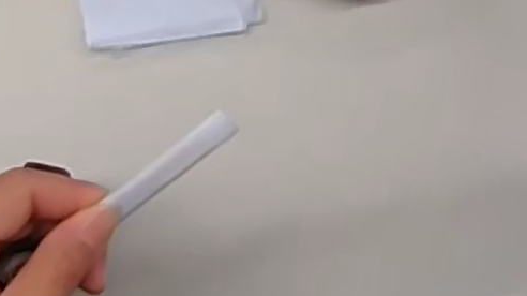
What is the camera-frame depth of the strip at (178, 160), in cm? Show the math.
Edge pixels: (113, 211), (231, 119)
Actual size across the view ≈ 5.6 cm
Apparent size = sqrt((231 - 113)^2 + (211 - 119)^2) = 150 px
Focal length ≈ 780 px
Depth = focal length * actual size / apparent size = 780 * 5.6 / 150 = 29.1 cm
